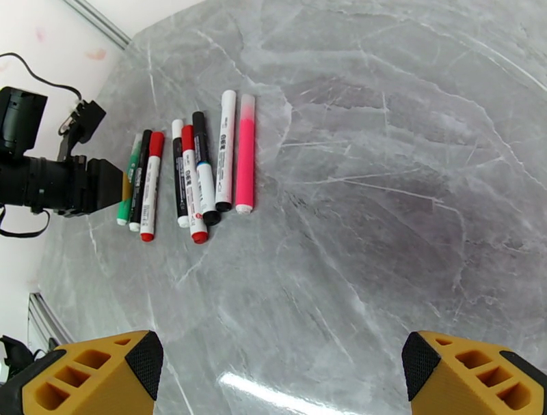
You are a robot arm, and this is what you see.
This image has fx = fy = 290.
If the photo is flipped horizontally, on which side of the pink pen at pixel [245, 159] would the red cap at pixel [156, 140] appear: left or right? Answer: right
If someone named the wrong side of the pink pen at pixel [245, 159] for the red cap at pixel [156, 140] from the camera's view, which side would the error say: left or right? Answer: right
